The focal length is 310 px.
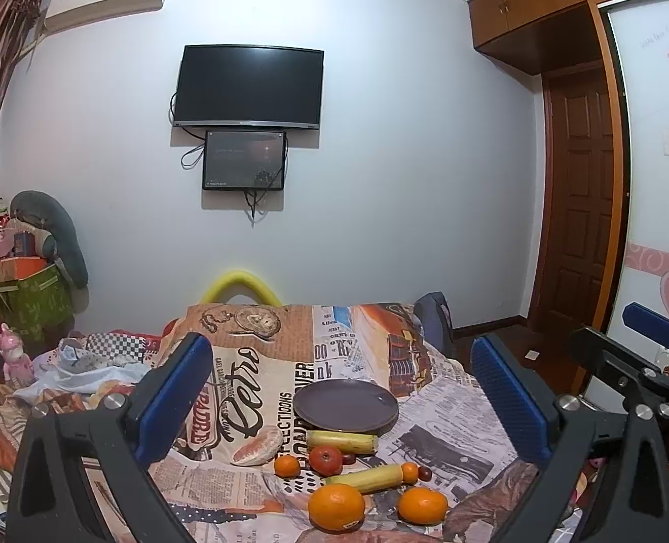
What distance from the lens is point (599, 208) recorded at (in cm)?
146.1

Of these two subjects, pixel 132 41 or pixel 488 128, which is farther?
pixel 488 128

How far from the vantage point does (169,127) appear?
127.5 cm

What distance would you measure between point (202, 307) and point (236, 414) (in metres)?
0.452

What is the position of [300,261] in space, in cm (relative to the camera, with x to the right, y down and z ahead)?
(-17.9, -5.1, 162.9)

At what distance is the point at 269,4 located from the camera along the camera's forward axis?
3.960 ft

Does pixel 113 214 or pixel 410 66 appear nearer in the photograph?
pixel 113 214

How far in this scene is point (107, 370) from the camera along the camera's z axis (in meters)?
0.617

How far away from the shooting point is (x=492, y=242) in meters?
1.964

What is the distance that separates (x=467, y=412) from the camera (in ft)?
1.724

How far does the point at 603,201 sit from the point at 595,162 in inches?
10.86

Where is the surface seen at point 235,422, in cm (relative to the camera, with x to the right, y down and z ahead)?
(-17.2, 26.5, 47.8)

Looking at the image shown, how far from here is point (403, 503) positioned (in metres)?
0.303

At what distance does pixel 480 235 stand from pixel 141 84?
7.367 feet

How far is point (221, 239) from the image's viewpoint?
149.2cm

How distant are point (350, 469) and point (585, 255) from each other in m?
2.102

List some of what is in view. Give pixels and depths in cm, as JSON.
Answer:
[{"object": "red apple", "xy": [325, 458], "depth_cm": 38.6}, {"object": "dark bag", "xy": [435, 319], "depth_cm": 167.9}, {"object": "dark purple plate", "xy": [346, 405], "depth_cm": 56.4}, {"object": "newspaper-print cloth", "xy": [261, 364], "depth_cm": 66.9}, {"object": "wooden door", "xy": [580, 203], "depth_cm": 161.2}]

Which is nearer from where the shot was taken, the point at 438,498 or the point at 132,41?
the point at 438,498
